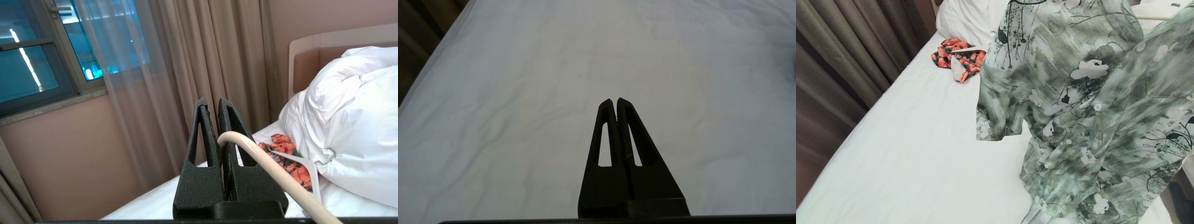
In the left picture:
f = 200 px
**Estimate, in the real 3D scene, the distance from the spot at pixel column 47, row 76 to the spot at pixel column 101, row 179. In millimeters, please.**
854 mm

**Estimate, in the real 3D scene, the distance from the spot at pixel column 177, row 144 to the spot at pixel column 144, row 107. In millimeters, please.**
503 mm

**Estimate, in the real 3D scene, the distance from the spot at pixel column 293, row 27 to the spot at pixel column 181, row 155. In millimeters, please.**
1608 mm

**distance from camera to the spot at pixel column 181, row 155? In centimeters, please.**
190.6 cm

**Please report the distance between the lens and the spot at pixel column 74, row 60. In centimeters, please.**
141.2 cm

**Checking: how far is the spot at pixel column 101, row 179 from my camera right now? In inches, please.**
61.8 in

